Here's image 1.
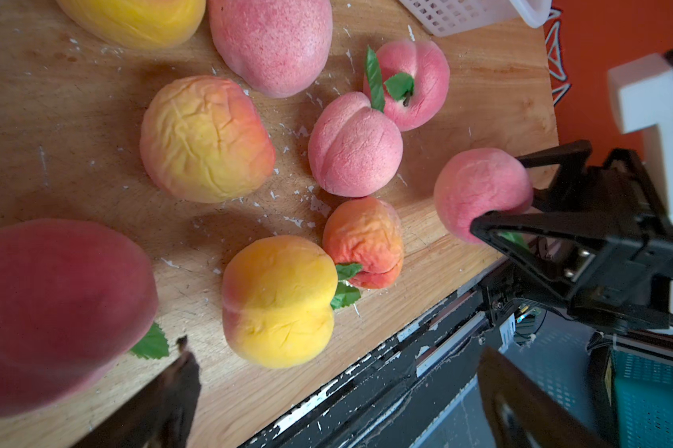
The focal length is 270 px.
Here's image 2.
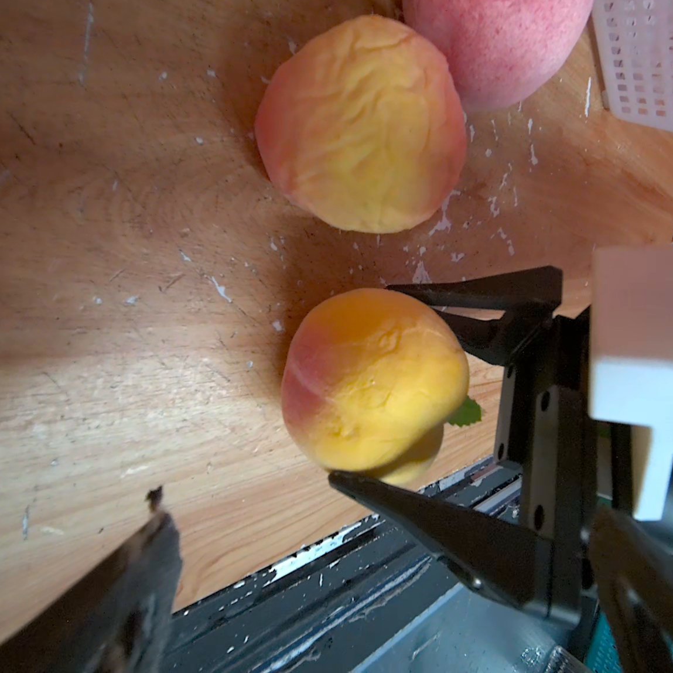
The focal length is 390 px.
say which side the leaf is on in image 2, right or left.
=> right
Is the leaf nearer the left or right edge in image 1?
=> left
